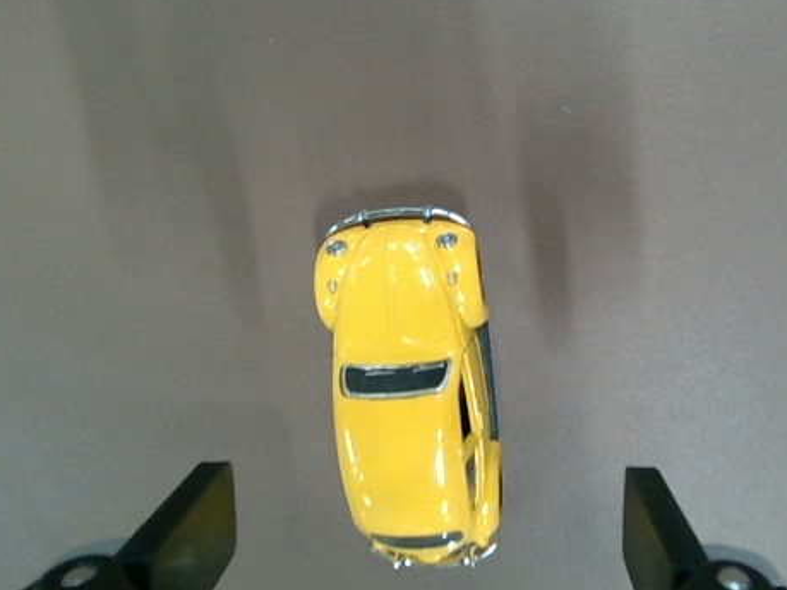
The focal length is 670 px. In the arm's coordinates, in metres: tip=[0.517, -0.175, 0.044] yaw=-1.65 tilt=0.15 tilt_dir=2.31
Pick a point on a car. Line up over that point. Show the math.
Car: at (405, 391)
Spot straight below the gripper: (441, 456)
Offset right in the picture: about -0.009 m
Offset up in the picture: about 0.017 m
Picture right, in the arm's axes = (cos(yaw), sin(yaw)) = (cos(-1.65), sin(-1.65)) = (-0.079, -0.997)
Picture up, in the arm's axes = (-sin(yaw), cos(yaw)) = (0.997, -0.079)
Move = offset right * picture right + offset up * picture up = -0.009 * (-0.079, -0.997) + 0.017 * (0.997, -0.079) = (0.018, 0.008) m
New position = tip + move = (0.517, -0.175) + (0.018, 0.008) = (0.535, -0.167) m
Length of the move = sqrt(0.018^2 + 0.008^2) = 0.01970 m
Lined up already (within 0.02 m)? 0.01970 < 0.02, so yes
